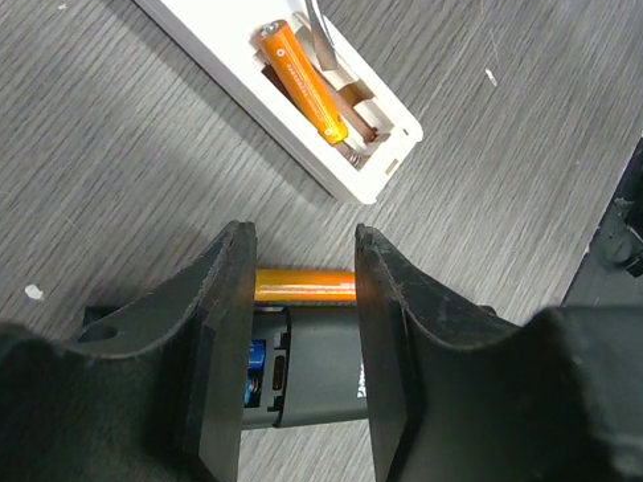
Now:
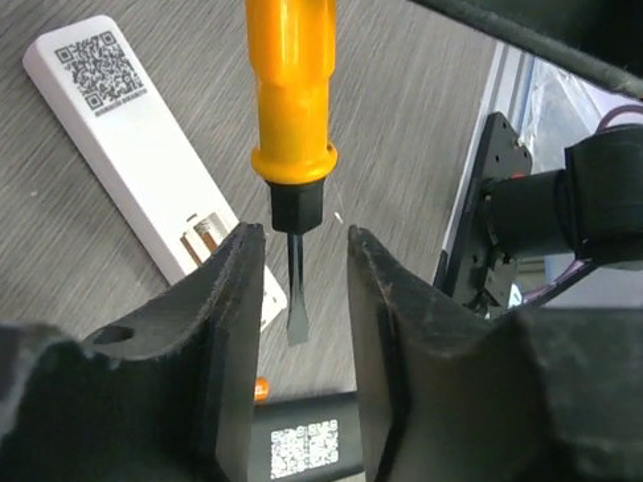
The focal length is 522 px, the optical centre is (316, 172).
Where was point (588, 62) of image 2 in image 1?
moved
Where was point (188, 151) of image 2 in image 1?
out of view
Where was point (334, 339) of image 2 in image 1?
[466, 236]
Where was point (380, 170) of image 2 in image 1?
[563, 16]
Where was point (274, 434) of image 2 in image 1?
hidden
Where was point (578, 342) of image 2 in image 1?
on the gripper
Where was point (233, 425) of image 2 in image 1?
on the gripper
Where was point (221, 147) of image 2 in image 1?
out of view
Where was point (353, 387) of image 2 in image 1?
[487, 298]
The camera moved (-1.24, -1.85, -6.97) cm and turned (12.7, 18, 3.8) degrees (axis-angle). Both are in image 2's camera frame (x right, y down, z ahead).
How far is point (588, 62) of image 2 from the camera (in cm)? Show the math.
Match in image 1: it moved, so can't triangulate
Depth ≈ 9.2 cm
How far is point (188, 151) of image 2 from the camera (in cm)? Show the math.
Match in image 1: out of view, so can't triangulate
Depth ≈ 22.0 cm
